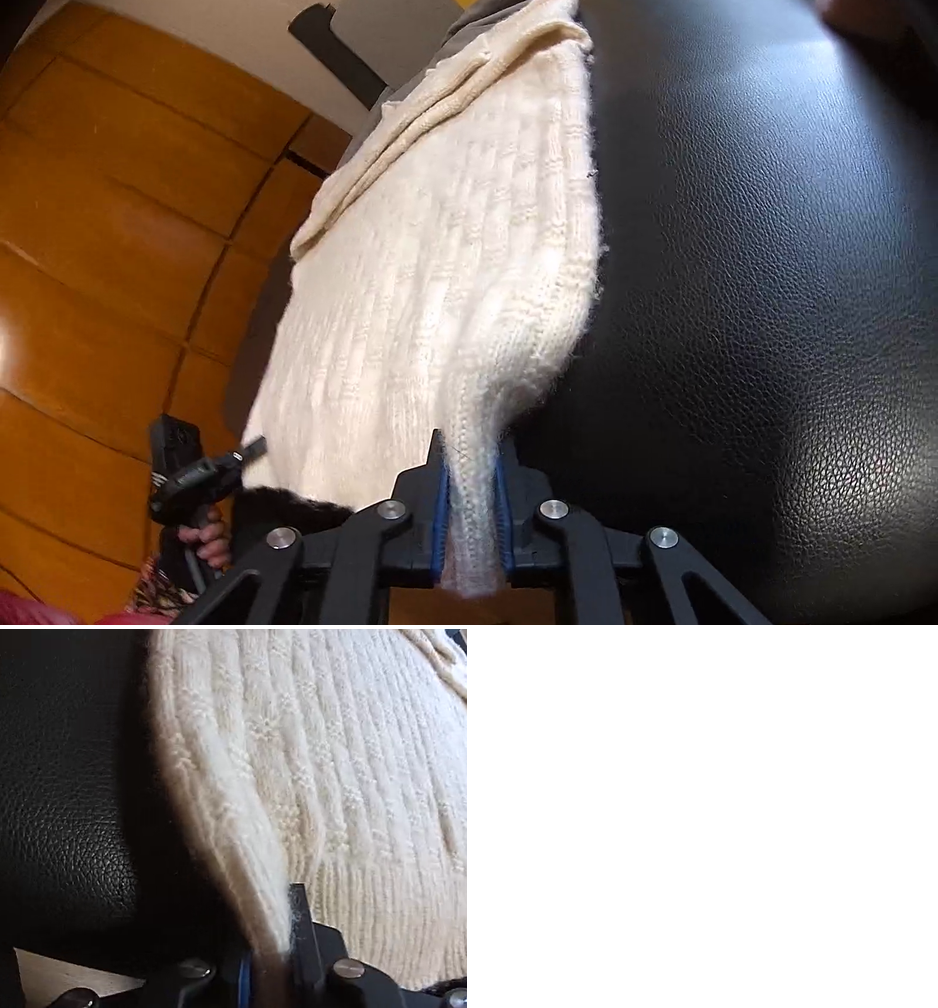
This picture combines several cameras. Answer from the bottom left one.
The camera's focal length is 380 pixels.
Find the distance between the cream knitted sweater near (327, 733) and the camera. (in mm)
176 mm
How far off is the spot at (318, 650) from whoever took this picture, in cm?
20 cm
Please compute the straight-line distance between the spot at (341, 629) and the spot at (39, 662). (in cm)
20 cm
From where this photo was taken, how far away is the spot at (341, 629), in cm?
23 cm
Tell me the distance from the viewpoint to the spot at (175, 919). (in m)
0.12 m
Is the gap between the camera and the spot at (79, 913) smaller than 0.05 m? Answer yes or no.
no
